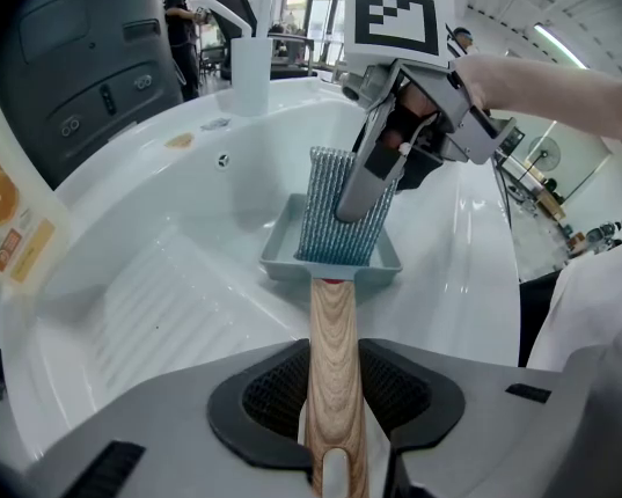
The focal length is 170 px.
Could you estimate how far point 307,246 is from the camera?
0.585 feet

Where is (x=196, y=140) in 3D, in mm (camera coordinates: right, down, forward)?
(-148, -137, 187)

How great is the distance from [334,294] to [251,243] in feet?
0.608

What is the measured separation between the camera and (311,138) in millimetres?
327

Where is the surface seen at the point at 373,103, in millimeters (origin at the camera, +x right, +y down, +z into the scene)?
(46, -116, 111)

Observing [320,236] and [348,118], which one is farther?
[348,118]

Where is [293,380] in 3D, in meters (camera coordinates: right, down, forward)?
(-0.010, 0.065, 0.074)

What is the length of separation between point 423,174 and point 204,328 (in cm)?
23.8

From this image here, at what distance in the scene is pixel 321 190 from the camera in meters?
0.160

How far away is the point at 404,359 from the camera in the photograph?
0.063 metres

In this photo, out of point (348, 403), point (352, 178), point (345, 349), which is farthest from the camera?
point (352, 178)

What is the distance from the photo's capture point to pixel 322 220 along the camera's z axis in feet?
0.551

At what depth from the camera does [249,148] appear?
0.787 ft

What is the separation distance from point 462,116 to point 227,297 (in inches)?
8.72

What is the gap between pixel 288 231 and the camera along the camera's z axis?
29.1cm

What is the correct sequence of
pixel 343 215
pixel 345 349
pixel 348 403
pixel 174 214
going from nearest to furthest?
pixel 348 403 < pixel 345 349 < pixel 343 215 < pixel 174 214

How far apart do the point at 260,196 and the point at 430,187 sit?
12.69 inches

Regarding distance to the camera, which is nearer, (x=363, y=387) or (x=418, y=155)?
(x=363, y=387)

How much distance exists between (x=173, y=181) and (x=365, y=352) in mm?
253

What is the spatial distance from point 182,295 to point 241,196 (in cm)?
18.7

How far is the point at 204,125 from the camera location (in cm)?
20.6

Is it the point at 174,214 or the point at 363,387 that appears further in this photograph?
the point at 174,214

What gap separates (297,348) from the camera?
90 mm
